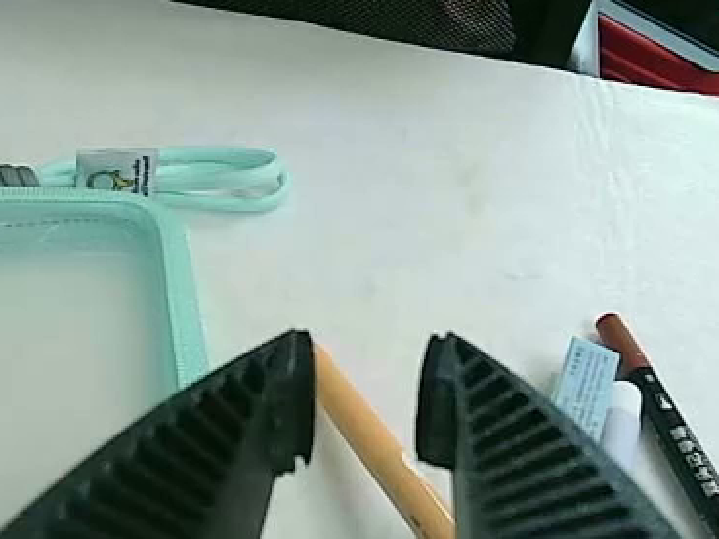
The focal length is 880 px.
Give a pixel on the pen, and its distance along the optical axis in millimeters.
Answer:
(692, 461), 257 millimeters

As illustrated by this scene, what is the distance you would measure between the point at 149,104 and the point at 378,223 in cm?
10.7

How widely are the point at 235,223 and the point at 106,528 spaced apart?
0.224 metres

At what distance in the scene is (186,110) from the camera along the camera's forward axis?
354 millimetres

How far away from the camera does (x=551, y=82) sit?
422 millimetres

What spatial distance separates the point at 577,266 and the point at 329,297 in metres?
0.098

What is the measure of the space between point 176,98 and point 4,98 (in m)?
0.065

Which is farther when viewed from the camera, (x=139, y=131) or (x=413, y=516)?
(x=139, y=131)

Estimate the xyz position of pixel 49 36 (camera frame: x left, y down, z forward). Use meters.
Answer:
(0.133, -0.100, 0.374)

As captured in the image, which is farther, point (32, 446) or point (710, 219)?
point (710, 219)

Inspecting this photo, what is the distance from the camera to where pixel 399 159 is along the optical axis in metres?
0.356

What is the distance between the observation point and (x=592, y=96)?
0.420m

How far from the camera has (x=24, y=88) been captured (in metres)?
0.345

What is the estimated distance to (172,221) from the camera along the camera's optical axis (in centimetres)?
30.2

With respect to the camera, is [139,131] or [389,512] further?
[139,131]

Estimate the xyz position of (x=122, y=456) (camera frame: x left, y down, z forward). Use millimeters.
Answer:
(28, 22, 105)

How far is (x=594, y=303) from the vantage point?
31.6 cm

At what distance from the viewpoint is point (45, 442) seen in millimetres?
238

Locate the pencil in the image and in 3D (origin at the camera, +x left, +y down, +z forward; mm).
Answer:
(380, 457), at (-5, 49, 235)
